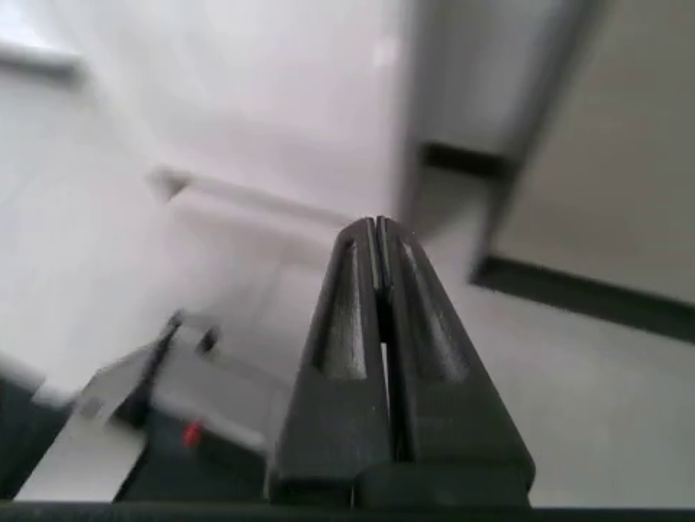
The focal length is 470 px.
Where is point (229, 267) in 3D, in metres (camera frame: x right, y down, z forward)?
(-0.268, 0.014, 1.080)

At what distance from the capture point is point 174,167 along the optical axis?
1.152 m

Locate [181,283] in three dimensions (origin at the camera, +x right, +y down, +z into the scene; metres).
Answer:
(-0.376, 0.050, 1.076)

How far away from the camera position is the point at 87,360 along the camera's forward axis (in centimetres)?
103.5

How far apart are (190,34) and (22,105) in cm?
80.4

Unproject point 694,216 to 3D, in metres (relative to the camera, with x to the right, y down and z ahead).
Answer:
(0.573, -0.073, 0.787)

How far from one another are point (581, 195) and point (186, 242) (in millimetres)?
826

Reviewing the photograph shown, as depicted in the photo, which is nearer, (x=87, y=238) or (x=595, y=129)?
(x=595, y=129)

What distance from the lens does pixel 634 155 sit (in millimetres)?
696

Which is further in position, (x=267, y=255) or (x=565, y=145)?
(x=267, y=255)

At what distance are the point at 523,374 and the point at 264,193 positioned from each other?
698 mm

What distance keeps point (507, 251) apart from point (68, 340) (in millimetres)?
998

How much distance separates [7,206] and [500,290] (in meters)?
1.192

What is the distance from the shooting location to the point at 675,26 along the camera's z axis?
507 mm

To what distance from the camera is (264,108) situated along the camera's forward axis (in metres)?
0.836

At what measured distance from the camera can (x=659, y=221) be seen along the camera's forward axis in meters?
0.823

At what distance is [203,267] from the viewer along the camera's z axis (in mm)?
1083

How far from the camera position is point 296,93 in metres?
0.772

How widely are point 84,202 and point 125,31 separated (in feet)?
1.739

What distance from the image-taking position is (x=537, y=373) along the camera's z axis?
0.977 m
